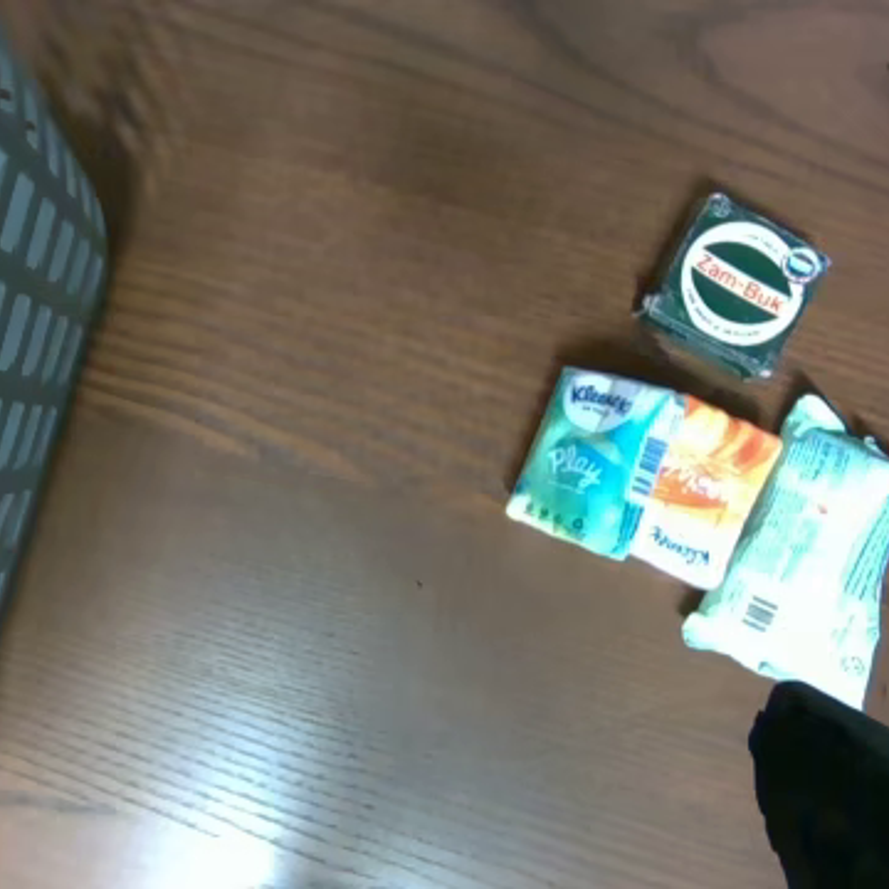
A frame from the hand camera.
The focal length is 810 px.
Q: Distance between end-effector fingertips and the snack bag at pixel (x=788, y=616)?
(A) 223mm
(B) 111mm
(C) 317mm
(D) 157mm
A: (C)
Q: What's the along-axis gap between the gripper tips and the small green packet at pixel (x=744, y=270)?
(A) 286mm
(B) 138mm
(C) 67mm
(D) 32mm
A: (A)
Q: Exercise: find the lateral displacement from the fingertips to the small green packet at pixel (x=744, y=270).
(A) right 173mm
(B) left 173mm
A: (A)
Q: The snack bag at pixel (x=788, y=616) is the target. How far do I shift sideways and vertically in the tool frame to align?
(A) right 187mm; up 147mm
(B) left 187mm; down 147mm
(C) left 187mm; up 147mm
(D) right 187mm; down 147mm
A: (D)
